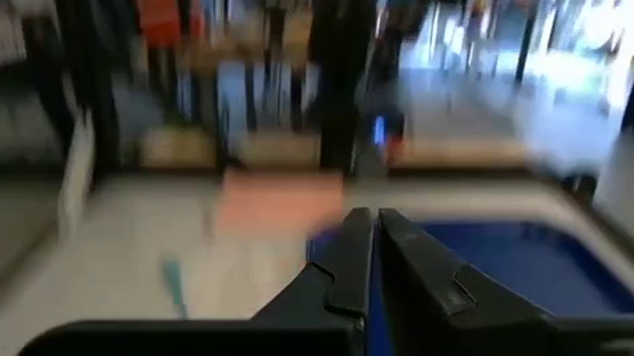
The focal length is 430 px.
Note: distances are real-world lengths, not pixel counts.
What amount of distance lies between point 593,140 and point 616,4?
168.5 cm

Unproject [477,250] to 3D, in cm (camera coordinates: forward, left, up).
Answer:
(55.0, -20.7, -9.3)

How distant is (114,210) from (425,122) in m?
2.94

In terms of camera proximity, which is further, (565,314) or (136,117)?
(136,117)

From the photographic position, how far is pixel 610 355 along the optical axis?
35mm

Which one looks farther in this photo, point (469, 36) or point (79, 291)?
point (469, 36)

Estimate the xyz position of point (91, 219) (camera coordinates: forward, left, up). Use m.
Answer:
(0.616, 0.311, -0.057)

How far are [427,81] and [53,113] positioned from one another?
13.288ft

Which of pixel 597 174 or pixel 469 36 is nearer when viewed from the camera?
pixel 597 174

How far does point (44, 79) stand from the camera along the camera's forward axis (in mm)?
748

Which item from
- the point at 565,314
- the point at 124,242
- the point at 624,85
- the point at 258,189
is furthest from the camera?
the point at 624,85

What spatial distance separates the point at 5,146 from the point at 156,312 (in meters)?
0.51

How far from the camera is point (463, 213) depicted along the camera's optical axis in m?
0.63

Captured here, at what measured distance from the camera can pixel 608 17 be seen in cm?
393.2

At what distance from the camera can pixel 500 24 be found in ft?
13.84

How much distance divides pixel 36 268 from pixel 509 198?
2.134 ft

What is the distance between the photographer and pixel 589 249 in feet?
1.70

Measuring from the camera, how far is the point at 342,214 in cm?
61.4

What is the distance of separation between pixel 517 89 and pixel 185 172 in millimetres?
4310

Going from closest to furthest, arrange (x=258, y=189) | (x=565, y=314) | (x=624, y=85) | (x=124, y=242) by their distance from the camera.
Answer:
(x=565, y=314) < (x=124, y=242) < (x=258, y=189) < (x=624, y=85)

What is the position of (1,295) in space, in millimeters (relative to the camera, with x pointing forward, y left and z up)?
(481, 335, -125)

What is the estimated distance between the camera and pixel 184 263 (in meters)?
0.53

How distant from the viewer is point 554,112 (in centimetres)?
374.0
